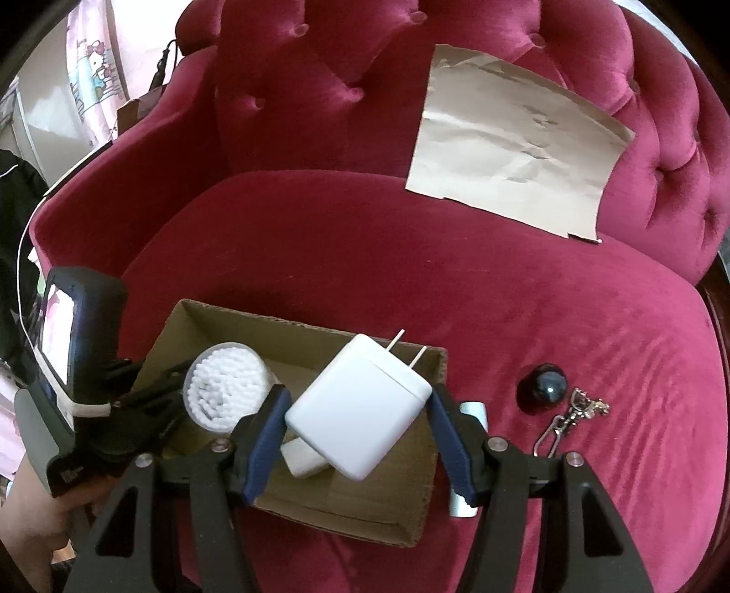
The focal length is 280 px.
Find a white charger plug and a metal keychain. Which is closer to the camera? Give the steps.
White charger plug: pixel (361, 404), depth: about 10.3 cm
Metal keychain: pixel (581, 406), depth: about 18.5 cm
Depths: 10.3 < 18.5
Answer: white charger plug
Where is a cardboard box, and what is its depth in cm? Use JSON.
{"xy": [383, 507], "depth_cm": 16.4}
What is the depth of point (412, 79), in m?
0.288
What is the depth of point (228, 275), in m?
0.296
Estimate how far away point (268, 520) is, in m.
0.162
